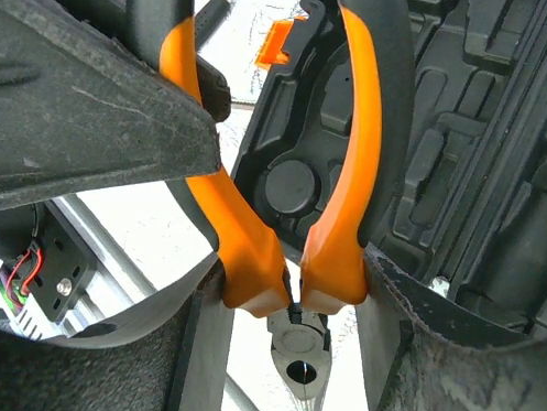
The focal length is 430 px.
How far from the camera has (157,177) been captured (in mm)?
88

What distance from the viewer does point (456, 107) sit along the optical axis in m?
0.244

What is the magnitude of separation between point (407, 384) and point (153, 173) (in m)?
0.063

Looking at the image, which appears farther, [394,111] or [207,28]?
[207,28]

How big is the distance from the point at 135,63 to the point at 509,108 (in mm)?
190

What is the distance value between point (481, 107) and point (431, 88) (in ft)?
0.101

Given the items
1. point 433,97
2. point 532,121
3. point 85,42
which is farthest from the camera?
point 433,97

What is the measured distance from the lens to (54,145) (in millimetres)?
83

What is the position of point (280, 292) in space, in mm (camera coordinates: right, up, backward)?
(2, -23, -117)

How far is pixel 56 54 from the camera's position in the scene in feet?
0.246

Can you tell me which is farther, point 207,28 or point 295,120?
point 207,28

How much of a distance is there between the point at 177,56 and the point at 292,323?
0.080 m

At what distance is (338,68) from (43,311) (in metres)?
0.326

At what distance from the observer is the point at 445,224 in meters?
0.213

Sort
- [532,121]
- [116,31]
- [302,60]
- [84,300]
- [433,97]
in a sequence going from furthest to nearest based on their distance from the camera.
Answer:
[84,300]
[302,60]
[433,97]
[532,121]
[116,31]

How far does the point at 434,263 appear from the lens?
212 mm

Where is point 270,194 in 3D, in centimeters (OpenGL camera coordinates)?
(-0.2, 0.7, -28.2)

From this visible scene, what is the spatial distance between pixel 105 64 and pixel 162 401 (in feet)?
0.190

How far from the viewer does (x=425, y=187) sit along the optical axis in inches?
9.11

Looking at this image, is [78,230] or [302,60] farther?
[78,230]

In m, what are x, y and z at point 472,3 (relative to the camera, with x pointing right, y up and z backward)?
(0.109, 0.111, -0.227)

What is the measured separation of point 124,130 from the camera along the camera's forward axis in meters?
0.083

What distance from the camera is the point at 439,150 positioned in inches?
8.88
